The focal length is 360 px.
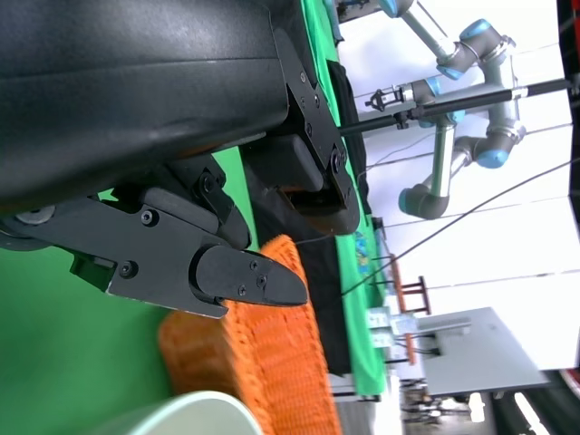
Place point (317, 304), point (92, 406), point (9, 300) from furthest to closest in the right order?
point (317, 304) > point (92, 406) > point (9, 300)

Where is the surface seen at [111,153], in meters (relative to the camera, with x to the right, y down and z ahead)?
(-0.031, -0.011, 0.060)

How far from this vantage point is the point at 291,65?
0.355ft

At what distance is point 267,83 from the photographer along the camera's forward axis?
0.09m

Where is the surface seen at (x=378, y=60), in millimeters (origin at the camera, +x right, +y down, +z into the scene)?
(450, -863, 1920)

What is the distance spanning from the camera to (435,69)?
189.6 cm

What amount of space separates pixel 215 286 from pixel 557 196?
2.33 m

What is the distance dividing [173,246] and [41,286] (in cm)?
16.2

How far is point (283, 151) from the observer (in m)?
0.11

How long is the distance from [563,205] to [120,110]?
2.38 metres

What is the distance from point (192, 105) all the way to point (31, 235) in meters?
0.04

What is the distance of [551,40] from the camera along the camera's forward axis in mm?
1854

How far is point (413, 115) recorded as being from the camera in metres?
0.75

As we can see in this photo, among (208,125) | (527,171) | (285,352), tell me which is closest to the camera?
(208,125)

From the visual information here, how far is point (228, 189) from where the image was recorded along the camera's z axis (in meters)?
0.46

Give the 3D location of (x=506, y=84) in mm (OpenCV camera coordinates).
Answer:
(914, -581, 1521)

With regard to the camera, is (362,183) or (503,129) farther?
(503,129)

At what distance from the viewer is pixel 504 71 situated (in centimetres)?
150.3

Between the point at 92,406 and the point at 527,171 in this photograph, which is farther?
the point at 527,171

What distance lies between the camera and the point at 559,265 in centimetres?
196.3

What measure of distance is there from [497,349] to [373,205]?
1.02m

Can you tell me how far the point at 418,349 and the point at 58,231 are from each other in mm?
1570

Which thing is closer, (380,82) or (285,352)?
(285,352)
